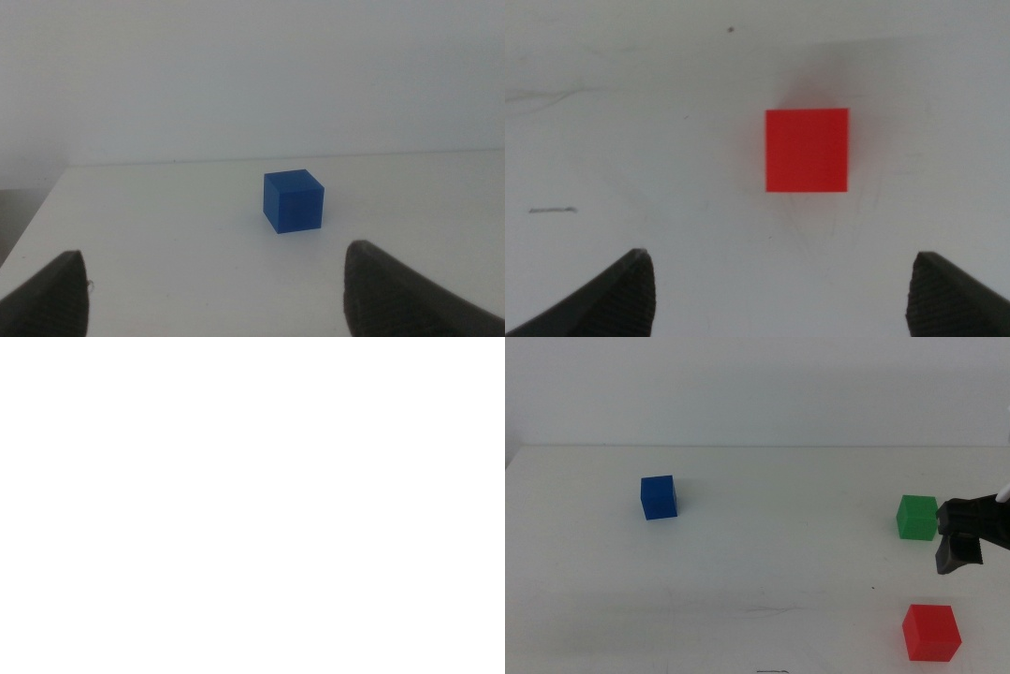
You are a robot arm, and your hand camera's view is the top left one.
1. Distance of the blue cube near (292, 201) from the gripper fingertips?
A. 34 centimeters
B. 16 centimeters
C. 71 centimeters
A
